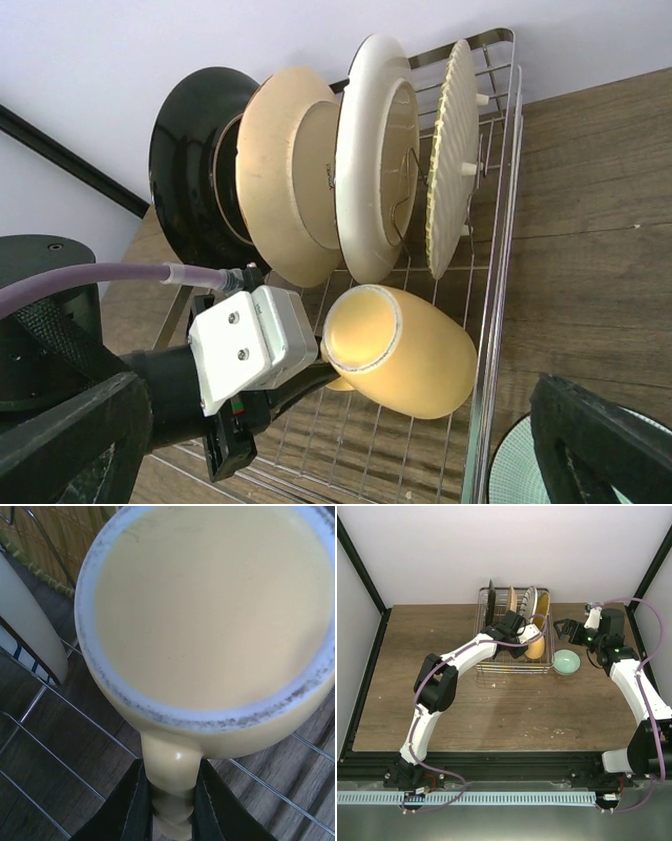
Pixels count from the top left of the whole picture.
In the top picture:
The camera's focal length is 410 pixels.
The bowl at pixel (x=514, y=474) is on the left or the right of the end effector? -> right
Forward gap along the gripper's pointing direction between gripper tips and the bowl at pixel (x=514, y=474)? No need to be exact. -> 4 in
